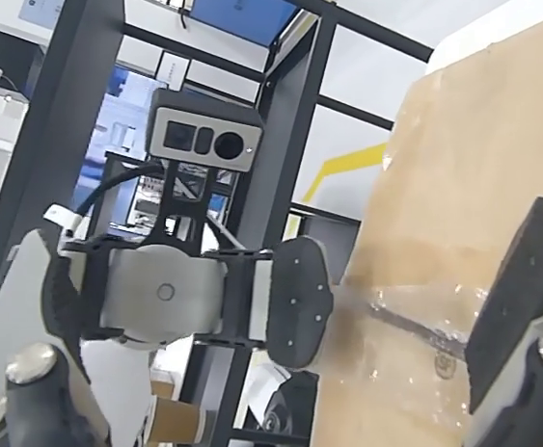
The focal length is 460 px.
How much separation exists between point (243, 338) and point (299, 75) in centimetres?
54.6

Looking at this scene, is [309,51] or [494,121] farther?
[309,51]

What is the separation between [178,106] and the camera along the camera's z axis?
0.840ft

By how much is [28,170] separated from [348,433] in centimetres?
51.9

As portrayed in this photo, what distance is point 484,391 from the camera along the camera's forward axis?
0.08 m

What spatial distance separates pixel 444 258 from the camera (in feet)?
0.58

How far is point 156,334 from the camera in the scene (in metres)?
0.24

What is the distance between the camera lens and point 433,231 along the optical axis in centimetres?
19.0

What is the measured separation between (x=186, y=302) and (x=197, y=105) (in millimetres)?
106

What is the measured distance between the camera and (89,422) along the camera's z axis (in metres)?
0.08

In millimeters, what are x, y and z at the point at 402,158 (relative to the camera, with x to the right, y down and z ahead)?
(66, -30, 234)

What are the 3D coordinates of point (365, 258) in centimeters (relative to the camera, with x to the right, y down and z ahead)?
(4.7, 2.1, 23.9)

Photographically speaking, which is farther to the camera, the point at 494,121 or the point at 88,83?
the point at 88,83

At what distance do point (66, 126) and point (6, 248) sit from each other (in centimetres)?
18.9

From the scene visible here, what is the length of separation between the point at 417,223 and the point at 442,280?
0.119 feet

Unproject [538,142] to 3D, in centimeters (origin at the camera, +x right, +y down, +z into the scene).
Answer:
(8.8, -2.5, 14.5)

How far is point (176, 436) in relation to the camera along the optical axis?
77.6cm

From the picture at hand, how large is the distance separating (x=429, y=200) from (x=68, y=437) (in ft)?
0.54

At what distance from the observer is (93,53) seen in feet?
2.28

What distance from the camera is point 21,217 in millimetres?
603
